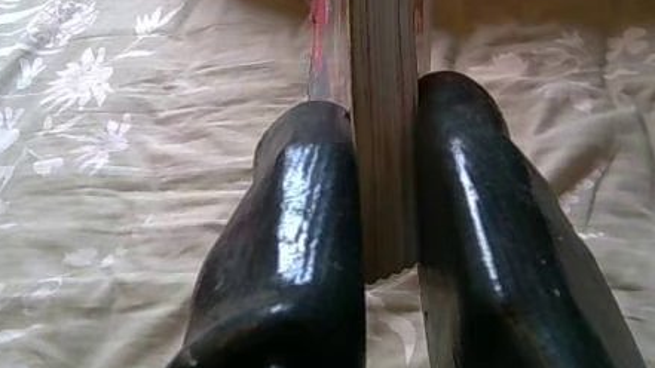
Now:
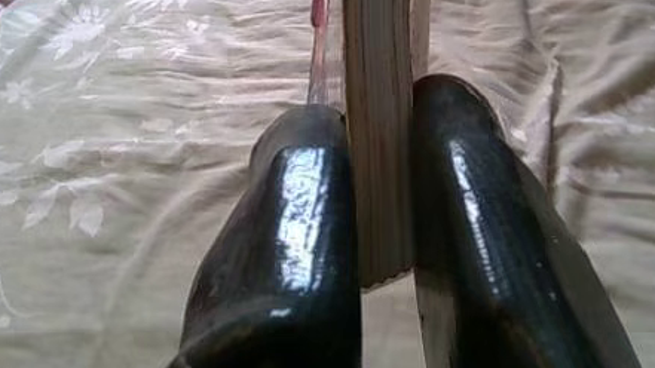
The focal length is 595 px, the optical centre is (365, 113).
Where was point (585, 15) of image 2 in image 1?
[512, 96]
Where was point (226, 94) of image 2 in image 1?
[153, 213]
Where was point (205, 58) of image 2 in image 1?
[129, 169]
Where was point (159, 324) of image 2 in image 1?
out of view
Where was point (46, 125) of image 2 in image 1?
out of view
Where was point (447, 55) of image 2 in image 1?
hidden
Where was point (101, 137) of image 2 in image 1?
[23, 277]
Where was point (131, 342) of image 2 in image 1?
out of view
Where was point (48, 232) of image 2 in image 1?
out of view
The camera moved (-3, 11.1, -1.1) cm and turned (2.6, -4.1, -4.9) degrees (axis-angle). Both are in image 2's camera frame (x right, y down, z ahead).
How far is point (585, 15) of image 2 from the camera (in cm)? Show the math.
Match in image 1: (512, 96)
Lens distortion: small
Corrected for the turn = (512, 96) rotated by (-2.6, 4.1, 4.9) degrees = (558, 138)
Shift in y = 138 - 15 = 123 px
Pixels from centre = 138 - 113 = 25 px
Depth = (focal length * move down - pixels from centre * move ahead) / shift = (595 * 11.1 - 25 * (-1.1)) / 123 = (6604.5 - (-27.5)) / 123 = 6632 / 123 = 53.9 cm
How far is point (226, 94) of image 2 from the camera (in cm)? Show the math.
Match in image 1: (153, 213)
Lens distortion: small
Corrected for the turn = (153, 213) rotated by (-2.6, 4.1, 4.9) degrees = (190, 222)
Shift in y = 222 - 94 = 128 px
Pixels from centre = 222 - 113 = 109 px
Depth = (focal length * move down - pixels from centre * move ahead) / shift = (595 * 11.1 - 109 * (-1.1)) / 128 = (6604.5 - (-119.9)) / 128 = 6724.4 / 128 = 52.5 cm
